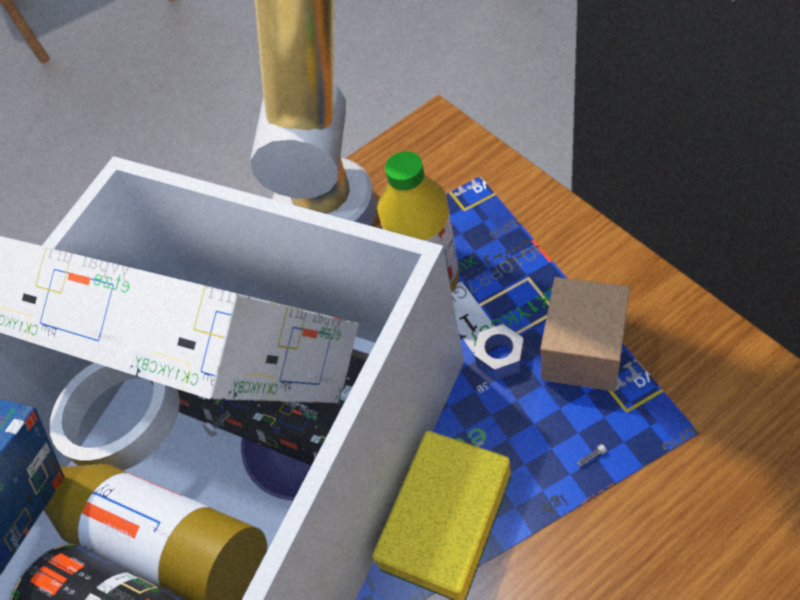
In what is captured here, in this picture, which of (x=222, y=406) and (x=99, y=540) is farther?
(x=222, y=406)

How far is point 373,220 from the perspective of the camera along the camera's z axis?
0.804 m

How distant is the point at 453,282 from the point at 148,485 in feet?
1.063

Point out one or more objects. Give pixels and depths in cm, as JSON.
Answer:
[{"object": "box", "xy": [584, 333], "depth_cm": 64.1}, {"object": "nut", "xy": [494, 340], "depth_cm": 70.1}]

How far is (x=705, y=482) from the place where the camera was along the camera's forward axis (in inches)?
24.33

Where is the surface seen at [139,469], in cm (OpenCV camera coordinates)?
(-22.5, 14.7, 69.5)

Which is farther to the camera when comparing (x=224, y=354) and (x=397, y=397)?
(x=397, y=397)

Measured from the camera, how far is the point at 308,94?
0.651 metres

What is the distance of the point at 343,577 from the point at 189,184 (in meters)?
0.323

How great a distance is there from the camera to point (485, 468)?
612 mm

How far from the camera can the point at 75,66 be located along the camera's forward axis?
2110mm

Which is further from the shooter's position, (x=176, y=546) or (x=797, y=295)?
(x=797, y=295)

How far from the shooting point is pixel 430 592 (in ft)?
1.981

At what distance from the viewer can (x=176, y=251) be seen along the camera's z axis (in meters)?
0.750

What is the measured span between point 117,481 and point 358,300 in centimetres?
23.3

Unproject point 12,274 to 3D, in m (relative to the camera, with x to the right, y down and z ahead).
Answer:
(-0.268, -0.018, 0.556)

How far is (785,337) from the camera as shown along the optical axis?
1.049 metres

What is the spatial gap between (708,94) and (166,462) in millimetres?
686
